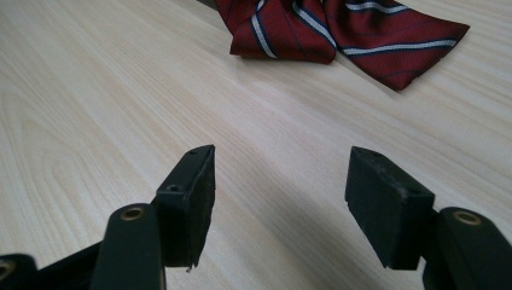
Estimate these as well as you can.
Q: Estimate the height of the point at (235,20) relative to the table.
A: 24 millimeters.
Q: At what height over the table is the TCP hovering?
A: 31 millimeters.
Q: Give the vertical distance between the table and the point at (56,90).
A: 0 millimeters.
